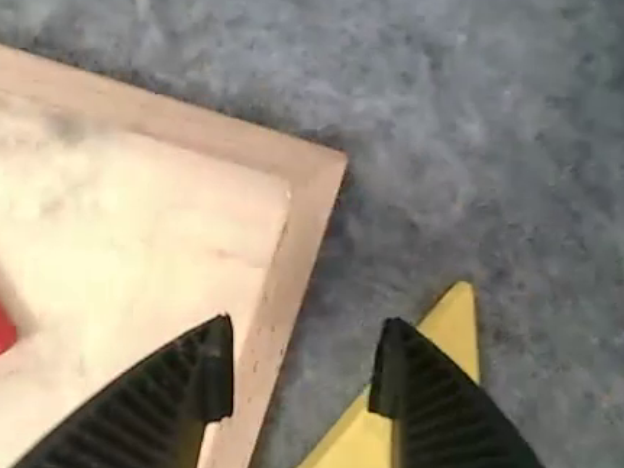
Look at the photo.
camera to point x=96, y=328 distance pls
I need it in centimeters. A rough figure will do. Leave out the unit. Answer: 15
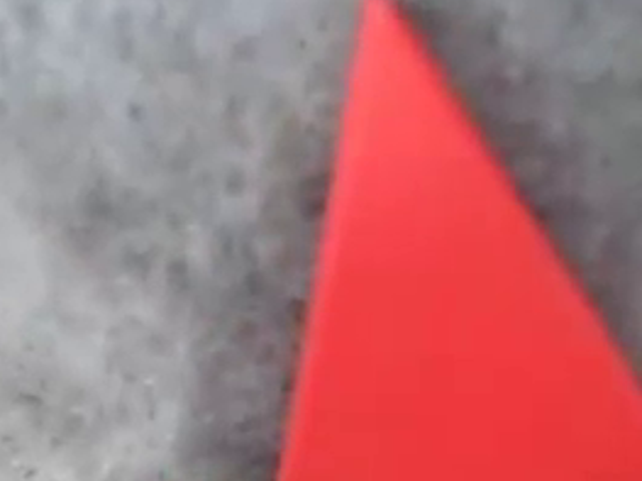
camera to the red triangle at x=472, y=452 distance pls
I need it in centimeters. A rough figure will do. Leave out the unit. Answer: 10
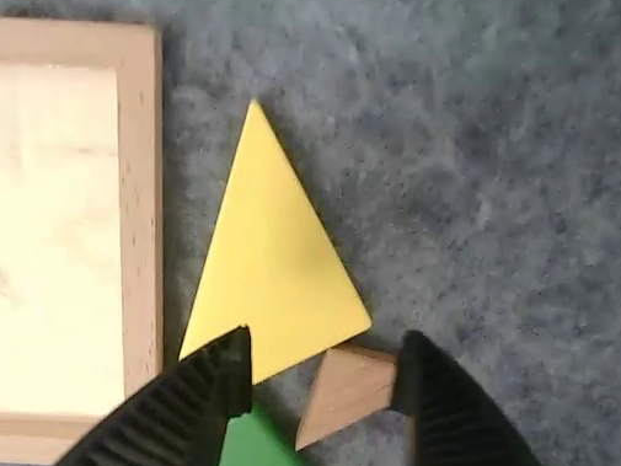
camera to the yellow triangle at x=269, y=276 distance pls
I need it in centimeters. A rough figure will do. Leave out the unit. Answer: 15
